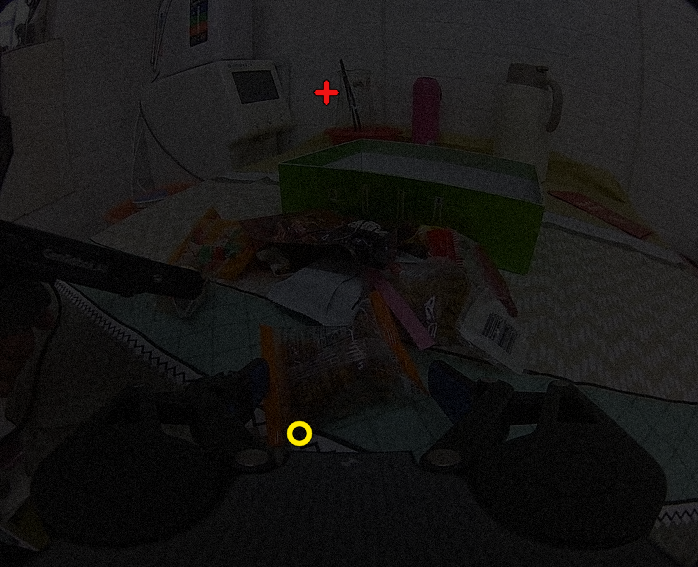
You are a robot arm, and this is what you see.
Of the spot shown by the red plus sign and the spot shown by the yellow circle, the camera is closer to the spot shown by the yellow circle.
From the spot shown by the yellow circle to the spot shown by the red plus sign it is 88.2 centimetres.
